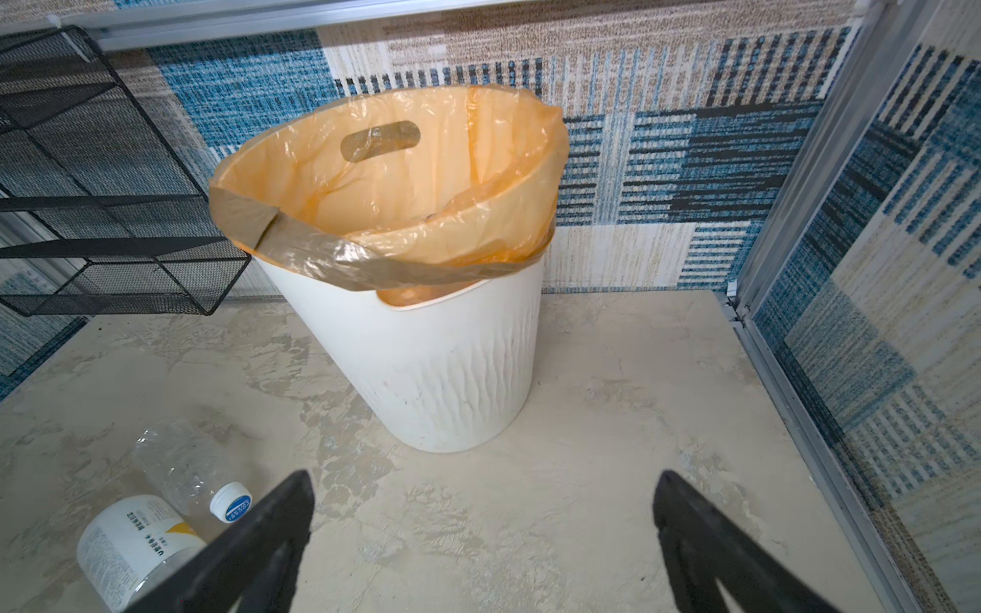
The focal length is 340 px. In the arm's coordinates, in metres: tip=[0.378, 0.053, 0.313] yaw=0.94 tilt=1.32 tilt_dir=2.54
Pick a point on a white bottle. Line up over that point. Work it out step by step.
White bottle: pixel (135, 542)
Going straight down, the gripper lands: below the picture
Error right in the picture ≈ -0.344 m
Error up in the picture ≈ 0.061 m
Picture right, in the arm's axes = (cos(yaw), sin(yaw)) = (cos(0.94), sin(0.94)) = (0.590, 0.808)
Picture up, in the arm's axes = (-sin(yaw), cos(yaw)) = (-0.808, 0.590)
Move = error right × picture right + error up × picture up = -0.344 × (0.590, 0.808) + 0.061 × (-0.808, 0.590) = (-0.252, -0.242) m
Goal = tip + move = (0.378, 0.053) + (-0.252, -0.242) = (0.126, -0.189) m
Length of the move = √((-0.252)² + (-0.242)²) = 0.349 m
Lined up already (within 0.02 m)? 0.349 ≥ 0.02, so no
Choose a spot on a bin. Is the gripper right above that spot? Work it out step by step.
Bin: pixel (451, 360)
Going straight down, the gripper lands: below the picture
Error right in the picture ≈ -0.040 m
Error up in the picture ≈ 0.142 m
Picture right, in the arm's axes = (cos(yaw), sin(yaw)) = (cos(0.94), sin(0.94)) = (0.590, 0.808)
Picture up, in the arm's axes = (-sin(yaw), cos(yaw)) = (-0.808, 0.590)
Move = error right × picture right + error up × picture up = -0.040 × (0.590, 0.808) + 0.142 × (-0.808, 0.590) = (-0.138, 0.051) m
Goal = tip + move = (0.378, 0.053) + (-0.138, 0.051) = (0.240, 0.104) m
Length of the move = √((-0.138)² + 0.051²) = 0.147 m
Lined up (within 0.02 m)? 0.147 ≥ 0.02, so no
